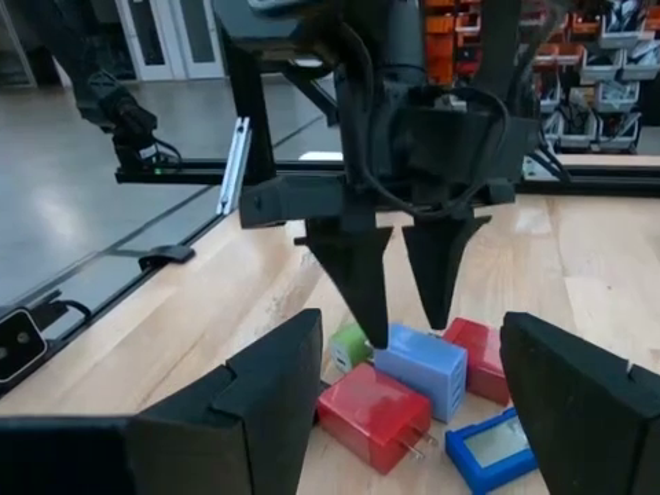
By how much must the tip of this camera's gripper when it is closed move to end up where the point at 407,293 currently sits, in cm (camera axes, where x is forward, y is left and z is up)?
(30.5, -5.4, -2.4)

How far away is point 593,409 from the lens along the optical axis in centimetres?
6.5

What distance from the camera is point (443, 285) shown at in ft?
0.929

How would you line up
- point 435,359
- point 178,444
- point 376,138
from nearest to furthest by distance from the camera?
point 178,444
point 376,138
point 435,359

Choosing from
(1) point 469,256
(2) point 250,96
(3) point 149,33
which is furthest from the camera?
(3) point 149,33

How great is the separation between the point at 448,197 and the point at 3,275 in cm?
272.7

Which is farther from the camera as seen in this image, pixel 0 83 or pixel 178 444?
pixel 0 83

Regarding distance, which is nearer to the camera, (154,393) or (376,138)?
(376,138)

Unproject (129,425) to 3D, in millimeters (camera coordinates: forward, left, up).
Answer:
(37, 16, -14)

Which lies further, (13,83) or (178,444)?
(13,83)

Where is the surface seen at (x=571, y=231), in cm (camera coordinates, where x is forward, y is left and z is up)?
(48.1, -27.4, 1.8)

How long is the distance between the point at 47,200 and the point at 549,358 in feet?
12.669

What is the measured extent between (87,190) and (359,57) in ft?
12.166

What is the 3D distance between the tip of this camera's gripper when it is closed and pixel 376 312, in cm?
14.4

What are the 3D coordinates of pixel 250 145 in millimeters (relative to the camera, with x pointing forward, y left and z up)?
(678, 116, 153)

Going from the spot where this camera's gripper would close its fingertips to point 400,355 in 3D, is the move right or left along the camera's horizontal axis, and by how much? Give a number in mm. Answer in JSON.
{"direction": "right", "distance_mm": 26}

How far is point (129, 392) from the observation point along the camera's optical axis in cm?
34.0

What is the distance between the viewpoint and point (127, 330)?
1.343 ft

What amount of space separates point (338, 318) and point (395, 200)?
18.7cm

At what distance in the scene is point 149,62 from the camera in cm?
534.6

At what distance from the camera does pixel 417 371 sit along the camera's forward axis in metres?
0.273

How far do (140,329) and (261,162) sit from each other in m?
0.357

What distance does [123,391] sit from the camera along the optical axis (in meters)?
0.342

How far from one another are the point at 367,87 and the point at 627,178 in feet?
1.658

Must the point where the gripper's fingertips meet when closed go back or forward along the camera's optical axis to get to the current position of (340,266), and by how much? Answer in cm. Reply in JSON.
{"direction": "forward", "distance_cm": 14.1}

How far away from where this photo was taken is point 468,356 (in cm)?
29.3

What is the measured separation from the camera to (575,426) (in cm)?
7.0
